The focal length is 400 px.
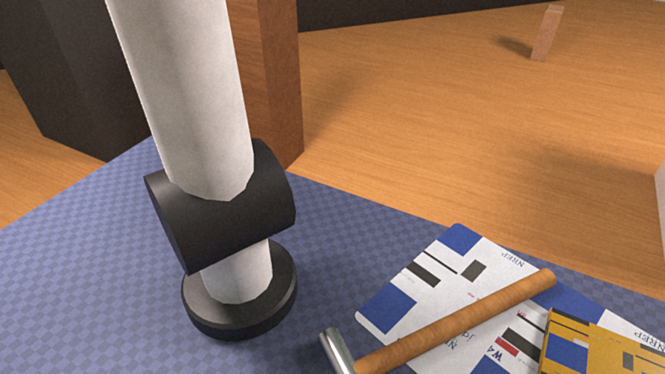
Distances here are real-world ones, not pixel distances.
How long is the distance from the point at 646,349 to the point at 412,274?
0.272 metres

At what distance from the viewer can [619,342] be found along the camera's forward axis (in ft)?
1.509

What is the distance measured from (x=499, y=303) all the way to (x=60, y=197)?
695 mm

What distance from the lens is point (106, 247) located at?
586mm

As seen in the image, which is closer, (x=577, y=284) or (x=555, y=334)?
(x=555, y=334)

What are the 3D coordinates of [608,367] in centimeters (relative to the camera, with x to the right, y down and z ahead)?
(30.2, 19.8, 43.8)

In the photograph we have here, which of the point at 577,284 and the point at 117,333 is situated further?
the point at 577,284

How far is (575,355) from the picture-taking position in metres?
0.448

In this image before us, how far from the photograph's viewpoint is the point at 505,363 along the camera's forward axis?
17.82 inches

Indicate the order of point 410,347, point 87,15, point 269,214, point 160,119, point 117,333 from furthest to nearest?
point 87,15 > point 117,333 > point 410,347 > point 269,214 > point 160,119

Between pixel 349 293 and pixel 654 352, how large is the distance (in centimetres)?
35.1

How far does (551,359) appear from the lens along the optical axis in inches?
17.51

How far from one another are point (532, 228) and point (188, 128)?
1434 millimetres

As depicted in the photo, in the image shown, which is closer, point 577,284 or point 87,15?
point 577,284

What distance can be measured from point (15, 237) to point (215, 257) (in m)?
0.420

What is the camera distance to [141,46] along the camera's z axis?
28.4 centimetres

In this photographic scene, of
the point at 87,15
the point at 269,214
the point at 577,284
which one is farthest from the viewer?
the point at 87,15

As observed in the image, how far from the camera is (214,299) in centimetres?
47.8

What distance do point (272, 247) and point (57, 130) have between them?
1.762 m

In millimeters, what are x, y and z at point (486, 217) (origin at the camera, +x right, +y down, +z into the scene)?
(581, 113, 1509)

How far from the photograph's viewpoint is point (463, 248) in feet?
1.914

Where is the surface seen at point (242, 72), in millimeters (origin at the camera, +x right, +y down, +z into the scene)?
(-322, -410, 1429)

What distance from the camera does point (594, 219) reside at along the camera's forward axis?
1.499 metres
